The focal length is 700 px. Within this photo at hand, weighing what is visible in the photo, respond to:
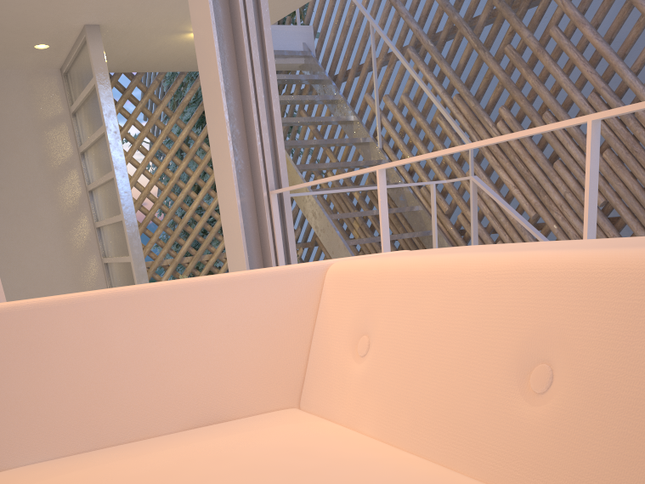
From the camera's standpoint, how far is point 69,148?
12.3 feet

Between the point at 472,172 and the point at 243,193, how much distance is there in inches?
53.9

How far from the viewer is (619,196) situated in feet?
8.77

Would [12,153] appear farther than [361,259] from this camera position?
Yes

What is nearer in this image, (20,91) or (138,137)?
(20,91)

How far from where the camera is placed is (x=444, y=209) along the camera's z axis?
11.1 feet

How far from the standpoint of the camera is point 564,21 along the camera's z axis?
509 cm

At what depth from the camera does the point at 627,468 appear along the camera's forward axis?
0.38 meters

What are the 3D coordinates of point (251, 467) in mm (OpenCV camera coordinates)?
(-56, 166, 529)

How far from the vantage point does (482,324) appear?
0.53 meters

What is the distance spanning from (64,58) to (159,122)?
0.65 metres

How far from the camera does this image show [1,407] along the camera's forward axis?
2.10 feet

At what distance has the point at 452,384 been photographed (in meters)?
0.54

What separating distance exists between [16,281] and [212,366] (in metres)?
3.15

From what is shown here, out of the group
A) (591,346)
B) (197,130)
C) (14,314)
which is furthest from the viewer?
(197,130)

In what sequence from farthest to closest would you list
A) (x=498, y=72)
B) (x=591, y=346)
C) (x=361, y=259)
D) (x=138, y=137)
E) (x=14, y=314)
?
1. (x=138, y=137)
2. (x=498, y=72)
3. (x=361, y=259)
4. (x=14, y=314)
5. (x=591, y=346)

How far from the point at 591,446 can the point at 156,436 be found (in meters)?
0.45

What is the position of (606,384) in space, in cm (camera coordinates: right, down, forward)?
(17, 8, 42)

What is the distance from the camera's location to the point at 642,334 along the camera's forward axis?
0.41 metres

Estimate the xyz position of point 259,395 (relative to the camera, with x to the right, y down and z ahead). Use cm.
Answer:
(-7, 16, 75)

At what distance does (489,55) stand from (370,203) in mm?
1018

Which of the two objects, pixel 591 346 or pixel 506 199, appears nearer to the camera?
pixel 591 346

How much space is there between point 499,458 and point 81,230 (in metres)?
3.51
